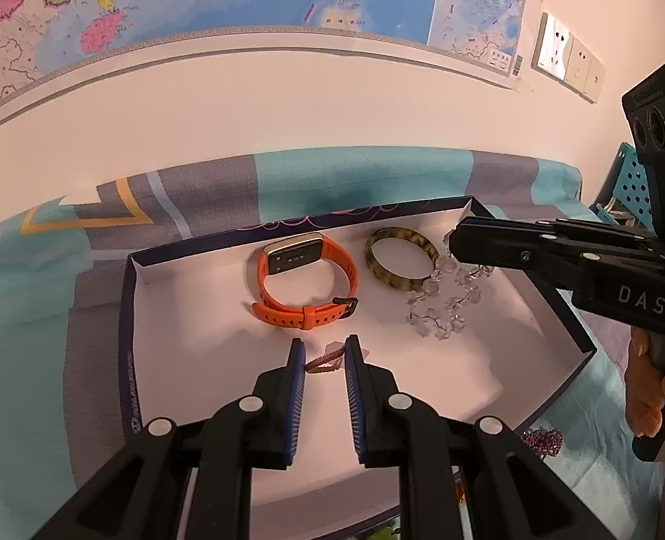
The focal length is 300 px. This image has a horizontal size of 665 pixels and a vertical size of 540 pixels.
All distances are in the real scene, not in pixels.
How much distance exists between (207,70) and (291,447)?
24.1 centimetres

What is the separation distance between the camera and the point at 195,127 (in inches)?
8.12

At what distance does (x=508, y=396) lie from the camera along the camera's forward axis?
0.538 feet

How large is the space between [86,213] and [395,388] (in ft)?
0.873

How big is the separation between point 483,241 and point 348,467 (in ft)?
0.427

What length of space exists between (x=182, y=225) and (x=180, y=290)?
0.280 feet

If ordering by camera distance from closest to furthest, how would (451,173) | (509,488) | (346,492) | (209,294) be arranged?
(509,488) → (346,492) → (209,294) → (451,173)

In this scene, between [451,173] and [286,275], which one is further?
[451,173]

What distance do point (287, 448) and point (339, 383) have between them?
0.098 meters

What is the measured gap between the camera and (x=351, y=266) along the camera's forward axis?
0.659 ft

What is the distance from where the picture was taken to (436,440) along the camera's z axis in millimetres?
62

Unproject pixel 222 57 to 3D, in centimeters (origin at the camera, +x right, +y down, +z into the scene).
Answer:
(-8.1, -16.1, 17.3)

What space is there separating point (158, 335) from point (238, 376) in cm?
5.9

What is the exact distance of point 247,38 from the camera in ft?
0.552

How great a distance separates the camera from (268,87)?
0.206m

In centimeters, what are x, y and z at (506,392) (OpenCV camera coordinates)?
(11.8, 8.2, 16.6)

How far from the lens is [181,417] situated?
0.132 meters

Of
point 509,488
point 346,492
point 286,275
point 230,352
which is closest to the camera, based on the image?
point 509,488

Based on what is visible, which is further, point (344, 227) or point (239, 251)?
point (344, 227)

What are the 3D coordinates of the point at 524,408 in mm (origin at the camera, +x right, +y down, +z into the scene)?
(132, 95, 158)

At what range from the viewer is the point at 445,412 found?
0.509 feet

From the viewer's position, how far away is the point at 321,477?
12.5 centimetres
